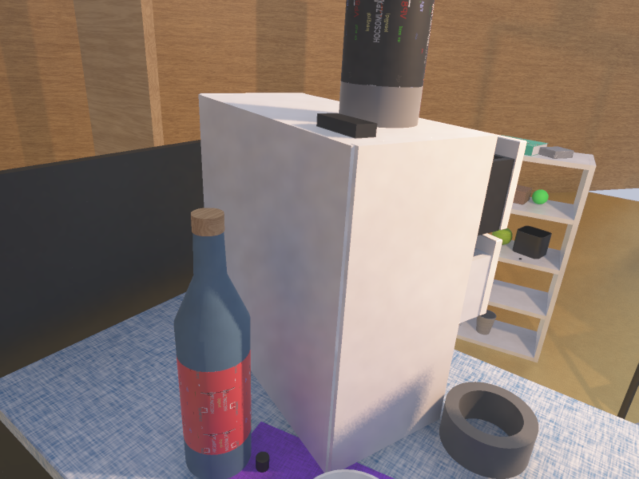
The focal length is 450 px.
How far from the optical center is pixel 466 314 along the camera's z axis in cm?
57.9

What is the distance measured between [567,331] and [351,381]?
1.917 meters

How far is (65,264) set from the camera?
713 millimetres

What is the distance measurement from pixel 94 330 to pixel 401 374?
0.557 meters

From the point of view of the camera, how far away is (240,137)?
0.556 m

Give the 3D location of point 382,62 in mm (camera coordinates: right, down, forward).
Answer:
(61, -172, 439)

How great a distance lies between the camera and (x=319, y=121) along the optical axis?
44.3 centimetres

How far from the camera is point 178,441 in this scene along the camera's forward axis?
21.59 inches

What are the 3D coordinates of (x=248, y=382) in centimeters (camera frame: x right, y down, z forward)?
(-7.6, 15.4, 48.4)

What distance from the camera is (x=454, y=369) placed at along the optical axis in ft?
2.299

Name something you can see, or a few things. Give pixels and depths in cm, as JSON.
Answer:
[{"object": "cap", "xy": [262, 461], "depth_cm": 50.7}, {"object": "block", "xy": [347, 125], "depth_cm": 40.5}, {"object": "bottle", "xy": [213, 358], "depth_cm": 43.5}]

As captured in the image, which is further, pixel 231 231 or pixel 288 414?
pixel 231 231

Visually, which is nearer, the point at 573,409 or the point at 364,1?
the point at 364,1

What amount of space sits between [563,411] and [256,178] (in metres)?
0.527

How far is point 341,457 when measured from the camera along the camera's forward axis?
512 millimetres

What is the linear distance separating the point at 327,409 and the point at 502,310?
6.248 feet

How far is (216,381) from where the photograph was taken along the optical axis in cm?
44.6

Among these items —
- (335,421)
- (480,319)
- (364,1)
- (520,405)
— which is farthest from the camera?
(480,319)
